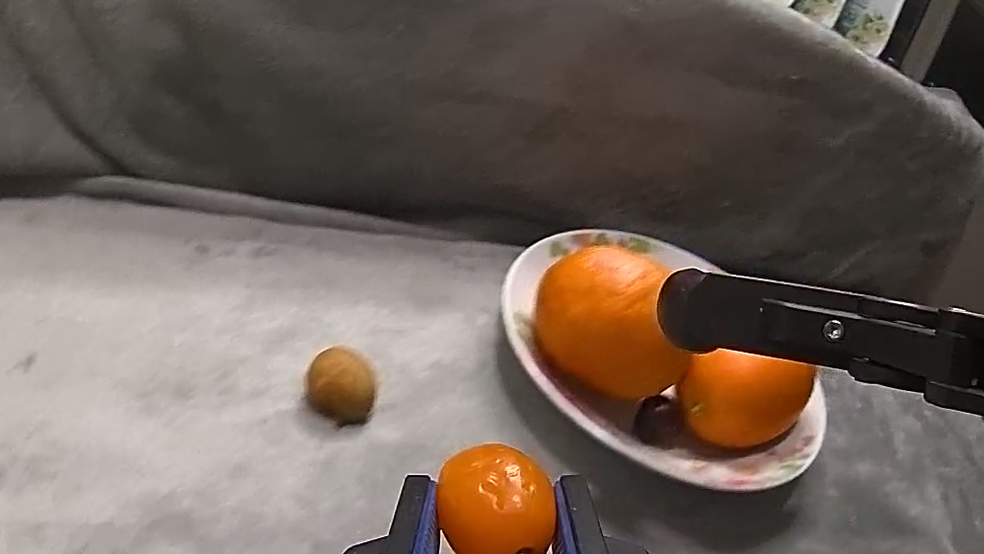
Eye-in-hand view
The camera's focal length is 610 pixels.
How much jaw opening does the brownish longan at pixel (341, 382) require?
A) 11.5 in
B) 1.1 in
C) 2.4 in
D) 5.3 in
B
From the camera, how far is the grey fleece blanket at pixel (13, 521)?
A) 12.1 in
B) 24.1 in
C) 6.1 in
C
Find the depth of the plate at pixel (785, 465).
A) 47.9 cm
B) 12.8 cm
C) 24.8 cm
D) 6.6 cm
C
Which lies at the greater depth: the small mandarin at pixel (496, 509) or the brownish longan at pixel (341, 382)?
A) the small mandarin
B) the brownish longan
B
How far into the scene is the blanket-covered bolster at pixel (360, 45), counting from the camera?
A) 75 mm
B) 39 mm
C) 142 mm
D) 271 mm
D
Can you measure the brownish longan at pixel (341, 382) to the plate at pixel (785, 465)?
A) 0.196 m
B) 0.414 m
A
